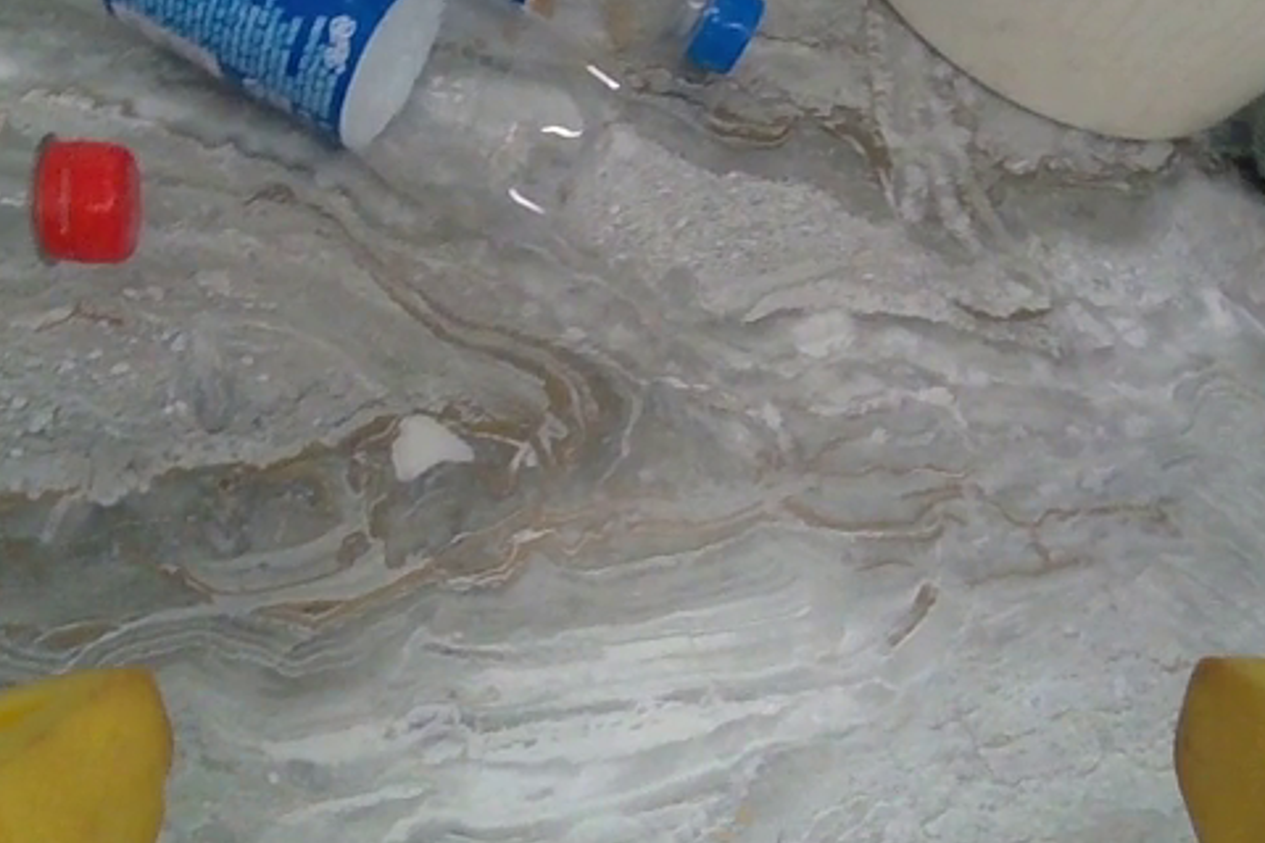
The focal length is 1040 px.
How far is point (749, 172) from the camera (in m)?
0.360
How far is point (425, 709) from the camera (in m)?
0.254
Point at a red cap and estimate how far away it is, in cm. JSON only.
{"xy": [83, 198], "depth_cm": 24.2}
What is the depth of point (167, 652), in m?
0.244
